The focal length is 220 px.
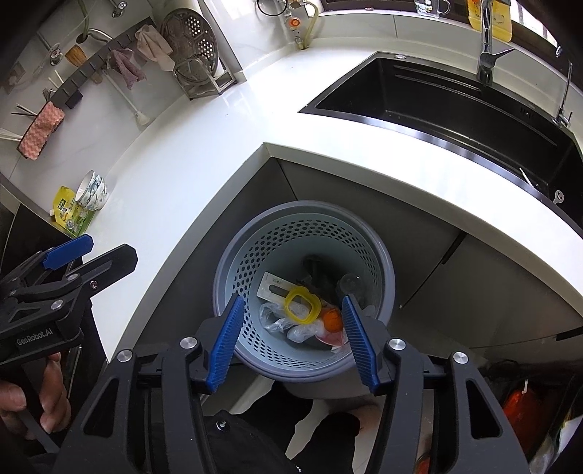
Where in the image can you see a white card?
[275,284]

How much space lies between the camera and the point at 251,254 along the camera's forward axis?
39.5 centimetres

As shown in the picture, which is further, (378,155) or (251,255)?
(251,255)

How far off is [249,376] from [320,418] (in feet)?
1.249

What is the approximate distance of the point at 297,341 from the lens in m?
0.411

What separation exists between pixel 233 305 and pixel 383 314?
0.682 ft

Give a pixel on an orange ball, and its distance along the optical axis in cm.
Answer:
(332, 319), 41.2 cm

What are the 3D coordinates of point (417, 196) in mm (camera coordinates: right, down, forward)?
(153, -64, 240)

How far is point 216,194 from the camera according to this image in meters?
0.331

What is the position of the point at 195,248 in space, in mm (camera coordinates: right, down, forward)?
(-159, 0, 342)

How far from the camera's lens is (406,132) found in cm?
27.0

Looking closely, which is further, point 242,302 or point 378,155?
point 378,155

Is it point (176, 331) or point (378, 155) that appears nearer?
point (378, 155)

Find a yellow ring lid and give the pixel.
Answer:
[301,300]

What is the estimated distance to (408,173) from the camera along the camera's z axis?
241 millimetres

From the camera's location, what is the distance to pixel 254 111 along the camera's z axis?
0.424 m

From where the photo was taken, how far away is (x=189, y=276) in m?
0.358

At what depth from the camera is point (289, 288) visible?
462mm

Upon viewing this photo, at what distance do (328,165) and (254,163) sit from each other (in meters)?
0.132

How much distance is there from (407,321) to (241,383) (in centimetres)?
74.1
